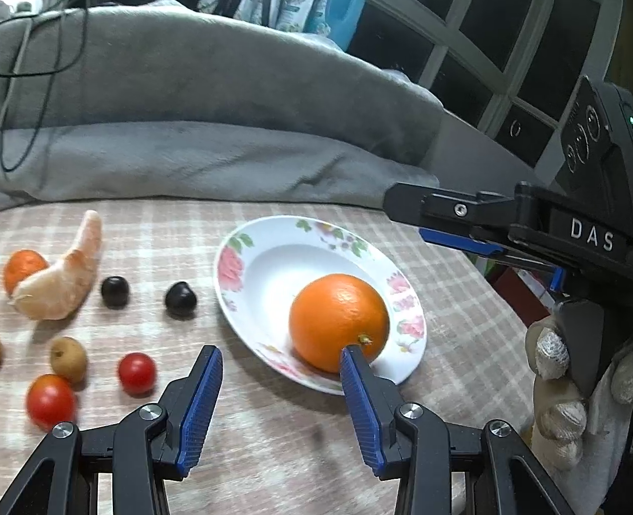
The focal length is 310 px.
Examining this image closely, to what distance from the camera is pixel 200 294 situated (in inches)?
8.92

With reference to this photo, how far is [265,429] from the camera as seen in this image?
164 millimetres

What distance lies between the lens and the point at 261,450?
0.501ft

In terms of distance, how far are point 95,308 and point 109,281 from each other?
25 mm

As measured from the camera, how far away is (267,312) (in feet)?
0.748

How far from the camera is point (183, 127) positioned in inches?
11.45

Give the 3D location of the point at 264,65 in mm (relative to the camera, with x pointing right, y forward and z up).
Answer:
(-53, 299, 219)

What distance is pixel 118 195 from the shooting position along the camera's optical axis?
0.265 meters

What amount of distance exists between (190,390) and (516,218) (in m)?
0.120

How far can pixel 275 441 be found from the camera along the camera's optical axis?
0.526ft

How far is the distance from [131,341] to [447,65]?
1.742 metres

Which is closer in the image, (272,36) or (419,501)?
(419,501)

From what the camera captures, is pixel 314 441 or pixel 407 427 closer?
pixel 407 427

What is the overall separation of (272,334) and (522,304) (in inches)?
30.26

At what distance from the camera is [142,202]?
28.0 centimetres

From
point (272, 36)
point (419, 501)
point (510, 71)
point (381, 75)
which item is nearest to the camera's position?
point (419, 501)

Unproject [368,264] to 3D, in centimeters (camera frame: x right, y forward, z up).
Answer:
(5.1, 29.8, -0.6)

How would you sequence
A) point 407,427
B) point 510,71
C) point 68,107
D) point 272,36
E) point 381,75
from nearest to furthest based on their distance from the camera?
point 407,427, point 68,107, point 272,36, point 381,75, point 510,71

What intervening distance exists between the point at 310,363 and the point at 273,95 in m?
0.302

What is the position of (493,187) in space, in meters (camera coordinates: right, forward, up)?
(0.476, 0.713, 0.189)

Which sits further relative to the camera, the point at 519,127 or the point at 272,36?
the point at 519,127

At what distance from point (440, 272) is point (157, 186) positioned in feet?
1.197

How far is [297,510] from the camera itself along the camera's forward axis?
0.130 m
